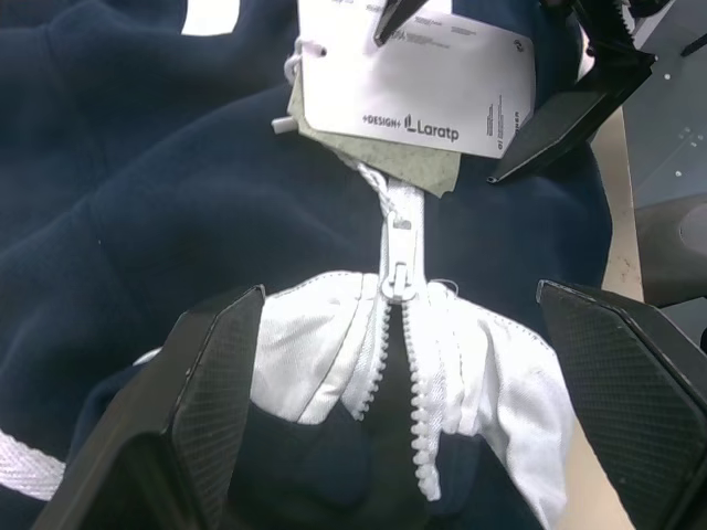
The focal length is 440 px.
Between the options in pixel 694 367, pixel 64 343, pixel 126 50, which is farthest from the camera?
pixel 126 50

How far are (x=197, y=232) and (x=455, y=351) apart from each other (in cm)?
8.7

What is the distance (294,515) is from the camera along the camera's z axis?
0.119m

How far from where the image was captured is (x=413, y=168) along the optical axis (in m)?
0.166

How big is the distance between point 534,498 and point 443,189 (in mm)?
108

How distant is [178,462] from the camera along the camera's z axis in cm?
5.8

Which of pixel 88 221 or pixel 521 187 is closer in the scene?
pixel 88 221

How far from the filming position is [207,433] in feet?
0.216

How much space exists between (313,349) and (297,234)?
0.137 feet

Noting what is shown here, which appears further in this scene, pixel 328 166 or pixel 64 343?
pixel 328 166

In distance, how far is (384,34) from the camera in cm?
16.9

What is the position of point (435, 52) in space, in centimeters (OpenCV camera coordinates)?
(3.5, -9.0, 18.2)

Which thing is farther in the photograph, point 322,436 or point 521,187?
point 521,187

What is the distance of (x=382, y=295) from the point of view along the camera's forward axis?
134mm

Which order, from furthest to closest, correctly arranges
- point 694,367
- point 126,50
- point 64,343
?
point 126,50, point 64,343, point 694,367

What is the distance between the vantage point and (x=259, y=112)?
158mm

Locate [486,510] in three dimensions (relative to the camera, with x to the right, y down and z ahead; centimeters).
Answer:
(4.0, 7.4, 13.1)

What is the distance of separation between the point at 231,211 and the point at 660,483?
12.3 centimetres

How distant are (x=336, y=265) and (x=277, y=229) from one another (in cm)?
2.3

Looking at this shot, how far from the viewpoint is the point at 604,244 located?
0.184 m

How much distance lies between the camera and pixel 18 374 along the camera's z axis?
0.355 feet

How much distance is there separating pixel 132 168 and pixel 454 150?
11.9 cm

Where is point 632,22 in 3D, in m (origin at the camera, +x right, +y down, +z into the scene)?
(0.127, -0.112, 0.195)
